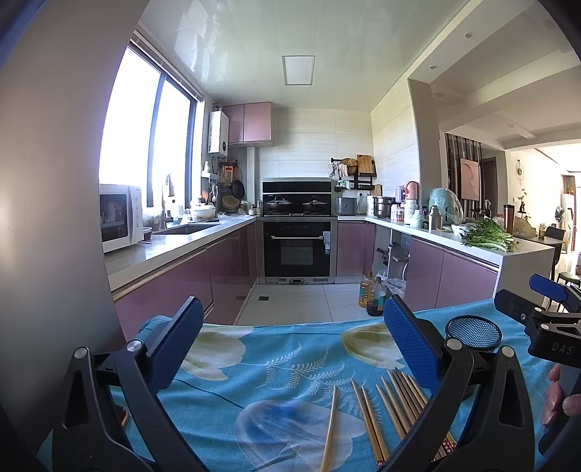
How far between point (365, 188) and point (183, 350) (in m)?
3.141

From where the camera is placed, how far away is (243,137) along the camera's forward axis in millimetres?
2664

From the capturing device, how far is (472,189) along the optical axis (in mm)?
2969

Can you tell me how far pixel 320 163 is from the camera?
2.972m

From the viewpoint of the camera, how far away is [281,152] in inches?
116.66

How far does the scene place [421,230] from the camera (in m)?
1.260

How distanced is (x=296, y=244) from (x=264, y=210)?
597mm

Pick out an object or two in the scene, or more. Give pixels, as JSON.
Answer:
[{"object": "mesh cup", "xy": [474, 332]}]

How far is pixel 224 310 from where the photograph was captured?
1.363 m

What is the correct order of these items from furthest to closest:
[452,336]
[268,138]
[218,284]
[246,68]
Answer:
[268,138], [246,68], [218,284], [452,336]

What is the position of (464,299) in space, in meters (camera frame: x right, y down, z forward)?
(0.798, 0.301, 0.775)

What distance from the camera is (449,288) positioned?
3.010 ft

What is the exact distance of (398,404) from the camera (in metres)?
0.203

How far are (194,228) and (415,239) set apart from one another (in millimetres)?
1663

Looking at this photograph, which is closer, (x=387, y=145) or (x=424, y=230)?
(x=424, y=230)

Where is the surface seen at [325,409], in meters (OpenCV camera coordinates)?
(0.041, 0.222, 0.217)

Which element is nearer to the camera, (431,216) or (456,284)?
(456,284)

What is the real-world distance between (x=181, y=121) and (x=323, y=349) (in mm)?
2489
